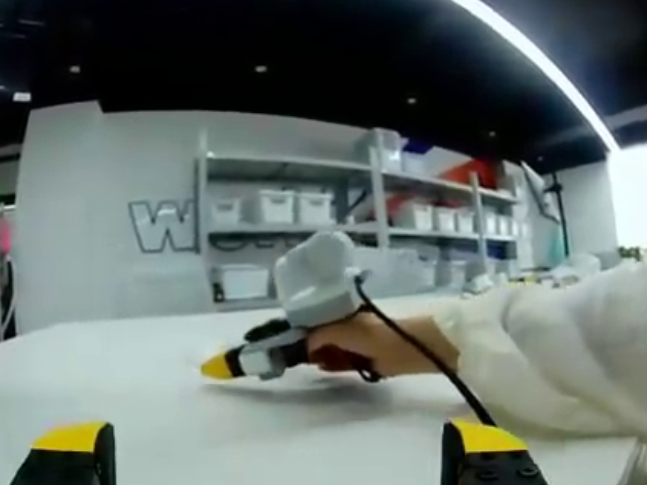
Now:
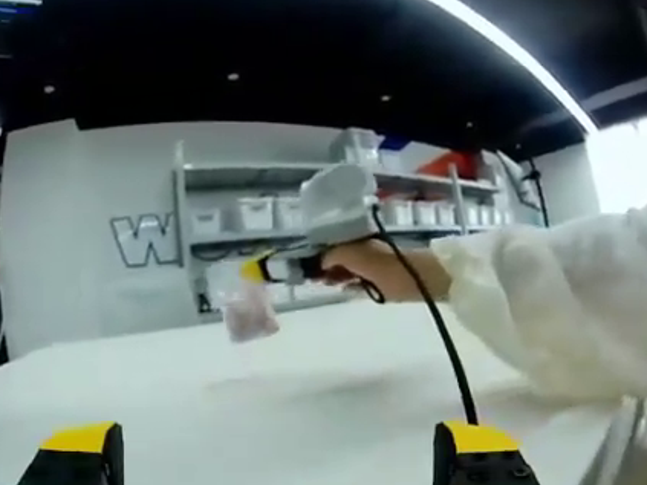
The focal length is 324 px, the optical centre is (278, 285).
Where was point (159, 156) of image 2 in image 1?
[182, 143]
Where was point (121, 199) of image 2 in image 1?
[141, 184]
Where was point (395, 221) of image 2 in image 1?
[414, 225]
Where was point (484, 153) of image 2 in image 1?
[505, 164]
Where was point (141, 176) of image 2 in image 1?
[162, 162]
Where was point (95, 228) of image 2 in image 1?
[113, 211]
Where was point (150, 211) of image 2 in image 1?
[169, 198]
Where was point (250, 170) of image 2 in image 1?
[272, 163]
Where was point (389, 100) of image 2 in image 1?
[414, 103]
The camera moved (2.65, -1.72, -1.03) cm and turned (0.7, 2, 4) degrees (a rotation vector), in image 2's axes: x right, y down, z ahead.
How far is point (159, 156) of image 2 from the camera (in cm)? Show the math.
Same point in image 1: (182, 143)
Lens distortion: too large to triangulate
Depth ≈ 263.2 cm
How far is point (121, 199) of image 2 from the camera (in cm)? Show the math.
Same point in image 1: (141, 184)
Lens distortion: too large to triangulate
Depth ≈ 250.9 cm
